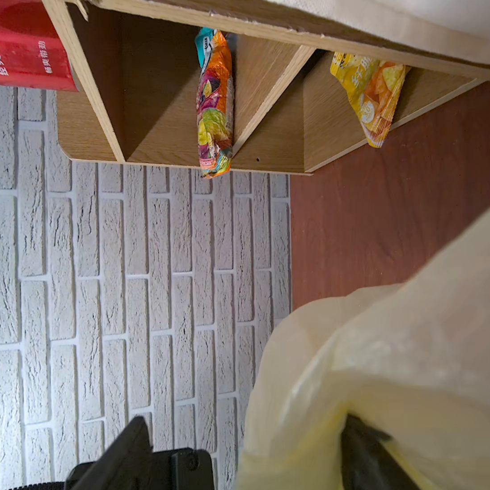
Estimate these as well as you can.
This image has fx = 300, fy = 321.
Operator: Would lining up on the plastic bag at [214, 107] mean heading right?
A. Yes
B. No
Robot: B. No
Operator: Along the approach vector, what's the offset from the TCP to the plastic bag at [214, 107]?
A. 33.5 cm
B. 15.5 cm
Robot: A. 33.5 cm
Operator: In the wrist cam view, is the plastic bag at [214, 107] up or down from where the gripper points, and by how much?
A. 7.7 cm up
B. 7.7 cm down
Robot: A. 7.7 cm up
